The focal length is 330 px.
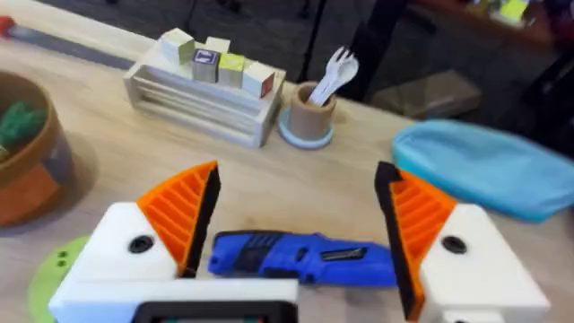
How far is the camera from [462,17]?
1099mm

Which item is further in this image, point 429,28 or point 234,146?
point 429,28

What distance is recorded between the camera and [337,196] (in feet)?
1.38

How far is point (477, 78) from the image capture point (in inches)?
88.71

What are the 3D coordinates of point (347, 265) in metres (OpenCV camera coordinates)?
(0.055, 0.106, 0.321)

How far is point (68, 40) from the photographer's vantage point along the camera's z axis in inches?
19.20

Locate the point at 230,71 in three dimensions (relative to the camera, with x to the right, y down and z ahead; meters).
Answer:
(-0.076, -0.107, 0.412)

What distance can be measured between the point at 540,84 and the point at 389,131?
7.351 ft

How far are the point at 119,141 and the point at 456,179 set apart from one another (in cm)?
43.3

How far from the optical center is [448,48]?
2436 mm

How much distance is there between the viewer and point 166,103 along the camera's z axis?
1.464 feet

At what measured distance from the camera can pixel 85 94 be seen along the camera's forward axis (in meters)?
0.45

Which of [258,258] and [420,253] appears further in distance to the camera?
[258,258]

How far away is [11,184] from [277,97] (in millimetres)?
304

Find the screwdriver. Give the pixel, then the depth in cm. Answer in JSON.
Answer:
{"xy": [300, 256], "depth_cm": 32.0}

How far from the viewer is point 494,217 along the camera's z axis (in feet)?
1.45

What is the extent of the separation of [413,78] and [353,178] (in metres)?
1.89

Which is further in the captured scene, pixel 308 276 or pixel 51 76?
pixel 51 76
